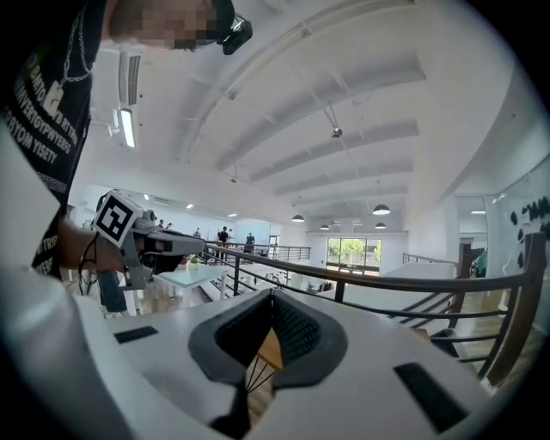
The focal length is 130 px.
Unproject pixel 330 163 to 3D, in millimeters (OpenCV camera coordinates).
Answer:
(1751, -1891, 3717)

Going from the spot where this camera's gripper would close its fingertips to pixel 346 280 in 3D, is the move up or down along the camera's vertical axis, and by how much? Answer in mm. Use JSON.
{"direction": "down", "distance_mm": 346}

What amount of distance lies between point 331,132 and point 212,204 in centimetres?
414.0

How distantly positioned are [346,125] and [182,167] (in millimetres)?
4706

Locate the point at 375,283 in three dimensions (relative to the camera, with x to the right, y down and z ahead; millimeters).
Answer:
(641, 384, 668)

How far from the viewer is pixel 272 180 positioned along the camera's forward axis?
5.165 meters

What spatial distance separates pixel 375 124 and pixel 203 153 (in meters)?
4.488

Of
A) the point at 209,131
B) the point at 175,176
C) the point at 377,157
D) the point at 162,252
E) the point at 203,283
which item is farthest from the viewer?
the point at 175,176

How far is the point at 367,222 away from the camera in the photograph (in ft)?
17.708

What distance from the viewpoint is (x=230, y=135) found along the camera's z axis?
2723mm

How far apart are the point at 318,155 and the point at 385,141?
5.762 feet

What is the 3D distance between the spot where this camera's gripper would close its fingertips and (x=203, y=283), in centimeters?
143.0

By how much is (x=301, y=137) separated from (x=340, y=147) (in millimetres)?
1052

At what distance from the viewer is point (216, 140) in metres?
2.834

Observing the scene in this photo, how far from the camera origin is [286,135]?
2802 mm

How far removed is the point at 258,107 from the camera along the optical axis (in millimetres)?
1987

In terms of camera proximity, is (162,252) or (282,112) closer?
(162,252)

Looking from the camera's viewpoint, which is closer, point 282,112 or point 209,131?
point 282,112

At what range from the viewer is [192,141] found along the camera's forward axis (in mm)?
2538

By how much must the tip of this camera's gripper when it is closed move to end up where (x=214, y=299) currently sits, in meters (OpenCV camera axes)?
(-1.029, 1.248, 1.807)

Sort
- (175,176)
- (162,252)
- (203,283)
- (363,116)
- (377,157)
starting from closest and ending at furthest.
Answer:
1. (162,252)
2. (203,283)
3. (363,116)
4. (377,157)
5. (175,176)

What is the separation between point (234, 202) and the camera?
4755mm

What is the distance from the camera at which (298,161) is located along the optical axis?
3680mm

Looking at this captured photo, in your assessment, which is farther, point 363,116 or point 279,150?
point 279,150

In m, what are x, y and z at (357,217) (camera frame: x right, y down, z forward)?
(3.940, -0.265, 5.638)

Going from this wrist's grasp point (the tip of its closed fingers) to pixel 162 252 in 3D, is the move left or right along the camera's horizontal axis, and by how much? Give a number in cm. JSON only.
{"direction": "left", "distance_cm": 18.4}

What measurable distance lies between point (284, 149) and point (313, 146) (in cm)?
79.3
